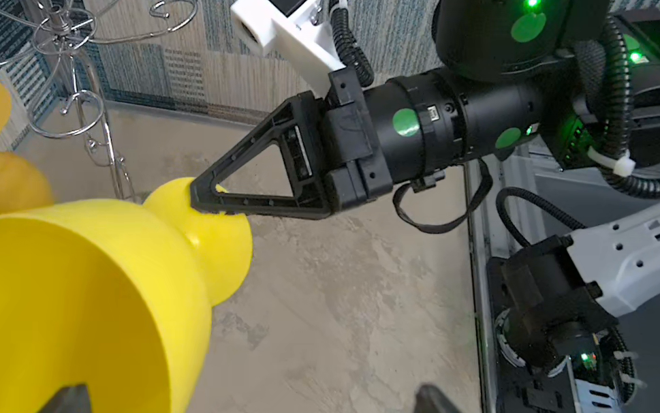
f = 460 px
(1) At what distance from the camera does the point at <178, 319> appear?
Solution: 12.4 cm.
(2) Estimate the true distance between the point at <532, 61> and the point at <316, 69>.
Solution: 11.2 cm.
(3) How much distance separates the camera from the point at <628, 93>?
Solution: 25.5 cm.
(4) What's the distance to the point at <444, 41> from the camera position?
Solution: 25.6 cm.
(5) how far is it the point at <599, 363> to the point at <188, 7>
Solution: 68.5 cm.
